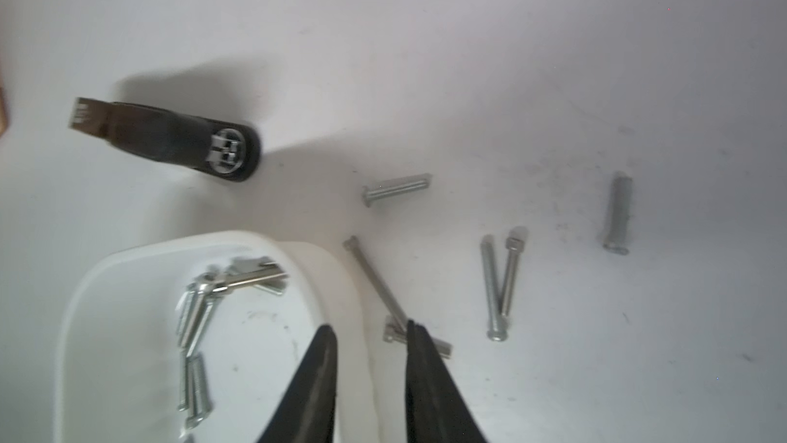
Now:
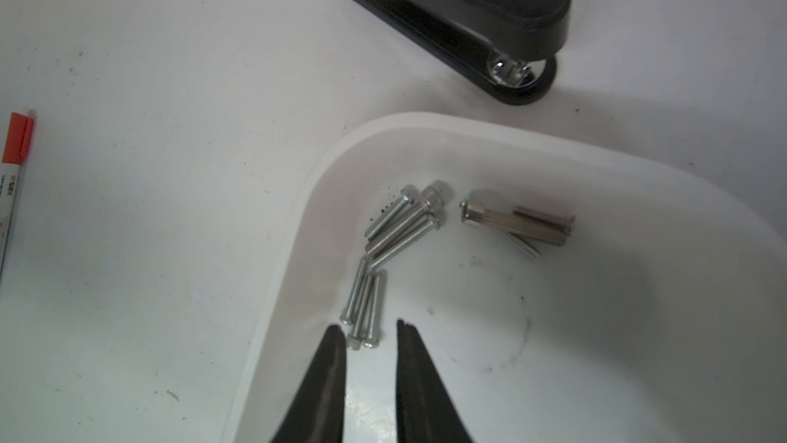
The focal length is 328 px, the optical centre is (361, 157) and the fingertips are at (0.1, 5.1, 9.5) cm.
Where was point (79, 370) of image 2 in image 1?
out of view
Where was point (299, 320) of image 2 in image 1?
[135, 427]
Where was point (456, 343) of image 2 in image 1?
[257, 384]
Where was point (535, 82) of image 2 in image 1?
[240, 163]
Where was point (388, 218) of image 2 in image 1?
[187, 312]
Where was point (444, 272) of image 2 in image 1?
[235, 333]
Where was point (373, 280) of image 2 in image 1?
[190, 366]
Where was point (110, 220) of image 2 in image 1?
[20, 410]
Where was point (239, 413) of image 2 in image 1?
out of view
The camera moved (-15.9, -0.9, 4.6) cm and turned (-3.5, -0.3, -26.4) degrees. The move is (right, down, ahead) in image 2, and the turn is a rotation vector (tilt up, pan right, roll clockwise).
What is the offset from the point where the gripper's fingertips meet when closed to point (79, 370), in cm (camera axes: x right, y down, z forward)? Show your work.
Match in image 1: out of view, so can't triangulate
Estimated depth ≈ 22.0 cm
Right of the camera ≈ -19.0 cm
Down from the camera ≈ 13.4 cm
Offset = (right, down, depth) - fingertips = (-19.0, 13.4, 22.0) - (0.1, 5.1, 9.5) = (-19.1, 8.3, 12.5) cm
Between the fingers? no
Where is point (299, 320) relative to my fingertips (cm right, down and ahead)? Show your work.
Match in image 1: (135, 427)
Lens distortion: small
With the camera's turn undone = (135, 427) rotated by (3.5, 0.3, 26.4) degrees = (57, 274)
Disparity in x = 57 - 299 = -242 px
Pixels from centre = 57 - 361 = -304 px
Depth = (focal length × move right - pixels from centre × move ahead) / disparity = (328 × (-15.9) - (-304) × 4.6) / (-242) = (-5215.2 - (-1398.4)) / (-242) = -3816.8 / (-242) = 15.8 cm
Right of the camera ≈ -3.0 cm
Down from the camera ≈ 7.3 cm
Offset = (right, down, depth) - fingertips = (-3.0, 7.3, 15.8) - (0.1, 5.1, 9.5) = (-3.1, 2.2, 6.3) cm
Between the fingers? no
